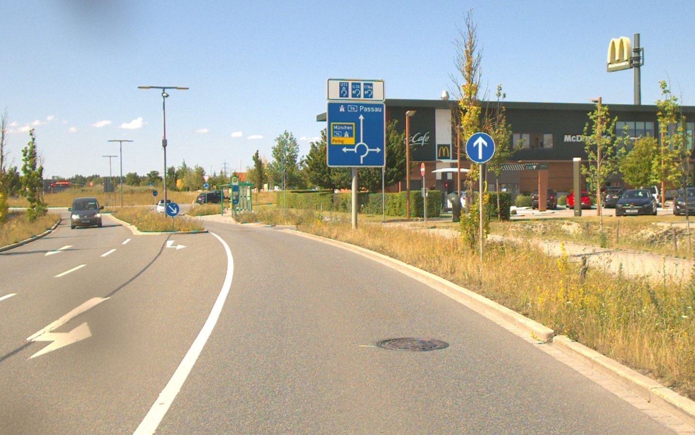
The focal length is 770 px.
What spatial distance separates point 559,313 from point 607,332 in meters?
1.14

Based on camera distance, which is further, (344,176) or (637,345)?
(344,176)

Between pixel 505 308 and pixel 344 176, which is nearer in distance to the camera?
pixel 505 308

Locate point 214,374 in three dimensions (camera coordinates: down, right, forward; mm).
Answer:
(1302, -1154, 6824)

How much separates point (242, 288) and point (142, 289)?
1.69 metres

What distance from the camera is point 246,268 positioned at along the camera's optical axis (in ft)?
56.6

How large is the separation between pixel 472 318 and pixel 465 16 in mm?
8891

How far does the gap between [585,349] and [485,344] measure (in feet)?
3.67

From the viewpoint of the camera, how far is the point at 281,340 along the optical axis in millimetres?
8484

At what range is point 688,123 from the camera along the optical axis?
2389cm

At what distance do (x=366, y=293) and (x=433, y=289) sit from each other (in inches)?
48.1

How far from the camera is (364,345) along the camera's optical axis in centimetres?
818

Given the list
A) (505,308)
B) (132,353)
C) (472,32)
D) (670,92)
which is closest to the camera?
(132,353)

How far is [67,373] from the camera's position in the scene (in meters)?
6.88

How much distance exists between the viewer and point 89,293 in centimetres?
1299

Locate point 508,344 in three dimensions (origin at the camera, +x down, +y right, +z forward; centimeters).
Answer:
(127, 169, 810)

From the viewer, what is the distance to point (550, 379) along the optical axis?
660 centimetres

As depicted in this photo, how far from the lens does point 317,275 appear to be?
51.3ft

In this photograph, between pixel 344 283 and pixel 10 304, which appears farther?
pixel 344 283

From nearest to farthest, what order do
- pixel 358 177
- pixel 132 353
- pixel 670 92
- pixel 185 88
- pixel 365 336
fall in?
pixel 132 353, pixel 365 336, pixel 670 92, pixel 185 88, pixel 358 177

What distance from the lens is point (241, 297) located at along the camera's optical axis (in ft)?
40.0

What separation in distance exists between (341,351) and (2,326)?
4.63 m

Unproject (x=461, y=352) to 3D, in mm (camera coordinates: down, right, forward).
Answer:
(1280, 1132, 7696)
